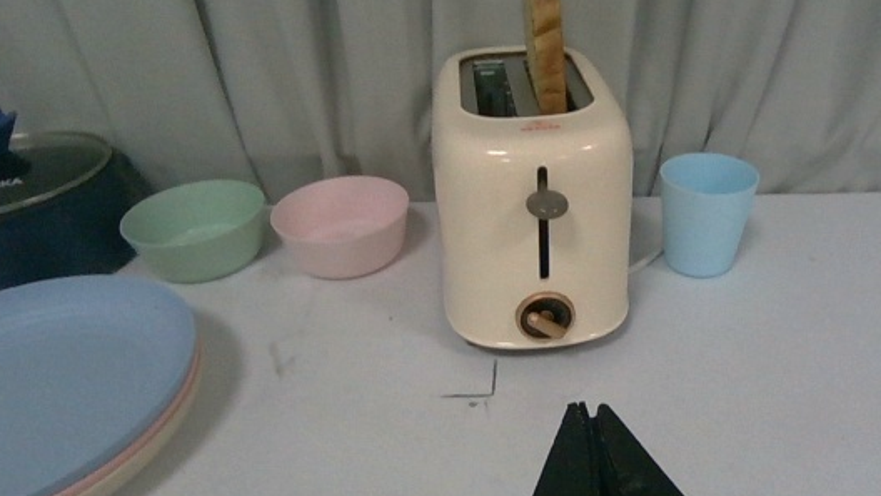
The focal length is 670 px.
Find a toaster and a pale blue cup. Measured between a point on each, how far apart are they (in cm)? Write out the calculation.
Toaster: pixel (534, 189), depth ≈ 39.6 cm
Pale blue cup: pixel (694, 231), depth ≈ 52.0 cm
Difference in the image plane ≈ 13.1 cm
Depth difference = 52.0 - 39.6 = 12.4 cm
Total distance = sqrt(difference in the image plane^2 + depth difference^2) = sqrt(13.1^2 + 12.4^2) = 18.0 cm
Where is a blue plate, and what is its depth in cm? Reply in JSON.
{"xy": [82, 359], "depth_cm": 46.9}
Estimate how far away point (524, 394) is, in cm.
43.8
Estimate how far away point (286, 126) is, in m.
0.612
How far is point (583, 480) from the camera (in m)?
0.080
